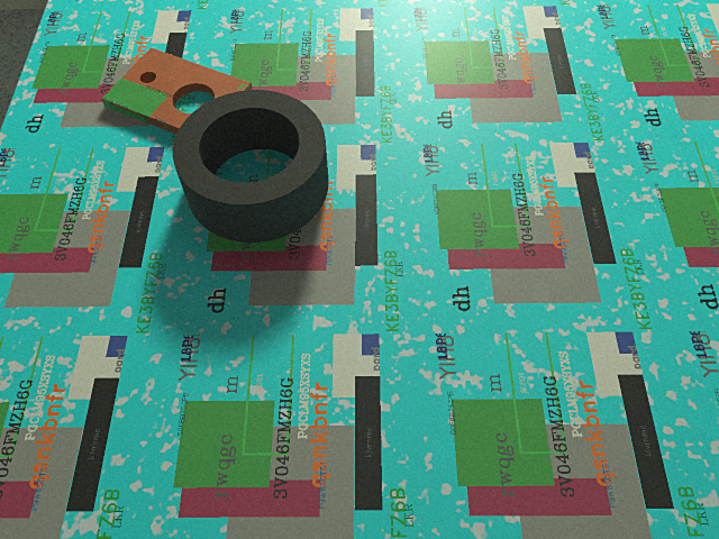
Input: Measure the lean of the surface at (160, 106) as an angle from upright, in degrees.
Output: 90
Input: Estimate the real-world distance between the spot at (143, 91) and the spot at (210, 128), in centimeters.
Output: 11.4
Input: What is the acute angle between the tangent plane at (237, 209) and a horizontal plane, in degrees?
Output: 88
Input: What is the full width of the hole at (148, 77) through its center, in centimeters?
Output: 1.5
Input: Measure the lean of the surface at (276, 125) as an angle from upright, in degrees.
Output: 0
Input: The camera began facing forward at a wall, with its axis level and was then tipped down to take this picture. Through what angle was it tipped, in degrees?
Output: 58
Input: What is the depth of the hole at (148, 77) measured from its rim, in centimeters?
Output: 0.5
